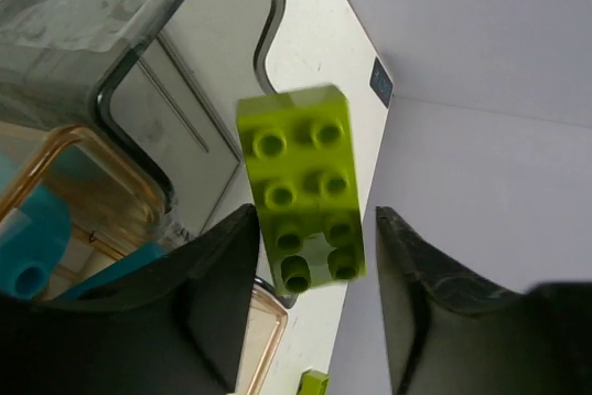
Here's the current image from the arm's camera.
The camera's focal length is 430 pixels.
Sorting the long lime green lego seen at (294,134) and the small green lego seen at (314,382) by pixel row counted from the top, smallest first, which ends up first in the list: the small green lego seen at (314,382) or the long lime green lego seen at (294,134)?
the long lime green lego
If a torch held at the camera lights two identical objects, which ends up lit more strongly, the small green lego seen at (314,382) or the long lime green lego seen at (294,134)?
the long lime green lego
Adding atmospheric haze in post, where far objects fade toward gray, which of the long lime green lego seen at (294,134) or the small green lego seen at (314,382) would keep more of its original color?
the long lime green lego
